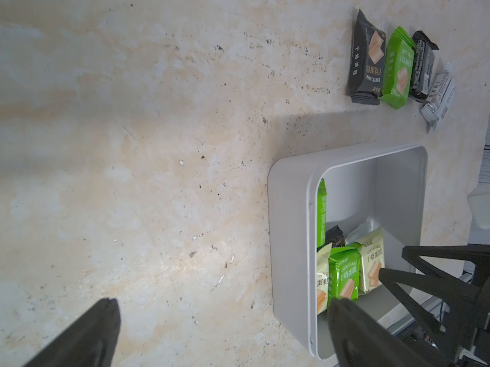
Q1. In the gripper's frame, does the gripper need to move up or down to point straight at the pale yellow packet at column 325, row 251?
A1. Down.

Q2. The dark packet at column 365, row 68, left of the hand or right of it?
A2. Right.

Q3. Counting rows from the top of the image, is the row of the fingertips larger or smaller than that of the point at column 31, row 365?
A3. Smaller.

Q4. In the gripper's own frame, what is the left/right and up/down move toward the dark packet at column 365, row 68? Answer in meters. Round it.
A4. Right: 0.17 m, up: 0.07 m.

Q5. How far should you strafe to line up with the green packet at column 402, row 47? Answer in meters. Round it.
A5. Right: 0.23 m.

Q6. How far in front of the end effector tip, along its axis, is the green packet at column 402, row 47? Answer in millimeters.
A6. 251 mm.

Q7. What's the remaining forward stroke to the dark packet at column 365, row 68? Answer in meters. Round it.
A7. 0.21 m.

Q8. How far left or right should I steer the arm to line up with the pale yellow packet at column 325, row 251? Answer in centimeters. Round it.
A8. Right: 12 cm.

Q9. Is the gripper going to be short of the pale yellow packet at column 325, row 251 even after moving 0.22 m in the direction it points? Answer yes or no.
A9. No.

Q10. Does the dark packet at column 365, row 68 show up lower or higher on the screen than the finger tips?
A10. Higher.

